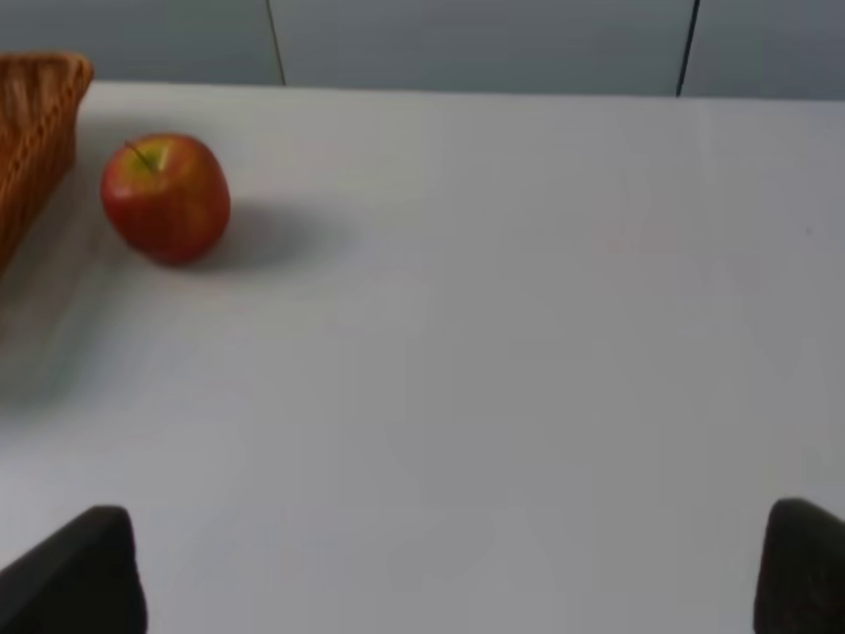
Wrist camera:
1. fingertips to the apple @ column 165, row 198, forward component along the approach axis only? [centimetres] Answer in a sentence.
To be level with the apple @ column 165, row 198, the gripper must still advance 39.7 centimeters.
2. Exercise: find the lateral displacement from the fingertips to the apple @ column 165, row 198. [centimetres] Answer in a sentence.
In the left-right direction, the apple @ column 165, row 198 is displaced from the claw by 15.2 centimeters to the left.
